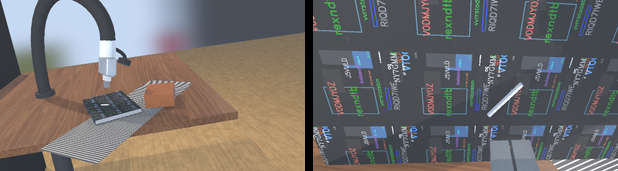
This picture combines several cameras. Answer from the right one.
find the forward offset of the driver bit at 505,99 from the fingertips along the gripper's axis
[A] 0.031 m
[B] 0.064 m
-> B
